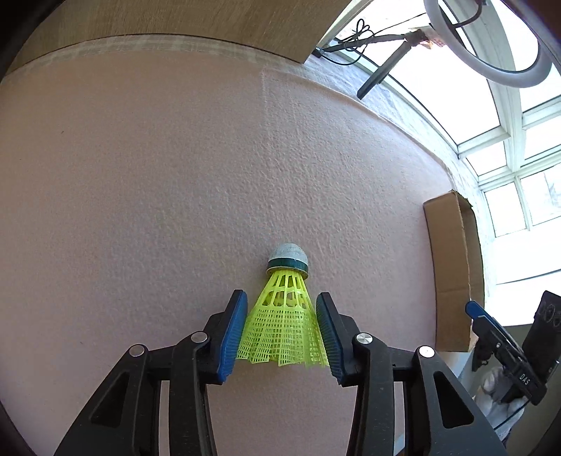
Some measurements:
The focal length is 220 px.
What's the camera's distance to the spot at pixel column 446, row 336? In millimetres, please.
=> approx. 237 millimetres
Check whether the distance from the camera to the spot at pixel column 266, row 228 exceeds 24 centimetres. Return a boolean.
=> false
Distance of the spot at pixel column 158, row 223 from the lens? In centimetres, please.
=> approx. 11.9 centimetres
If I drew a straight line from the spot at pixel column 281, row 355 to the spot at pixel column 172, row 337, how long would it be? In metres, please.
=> approx. 0.066 metres
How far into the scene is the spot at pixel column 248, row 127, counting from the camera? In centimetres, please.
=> approx. 16.7 centimetres
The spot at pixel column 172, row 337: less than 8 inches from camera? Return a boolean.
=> true
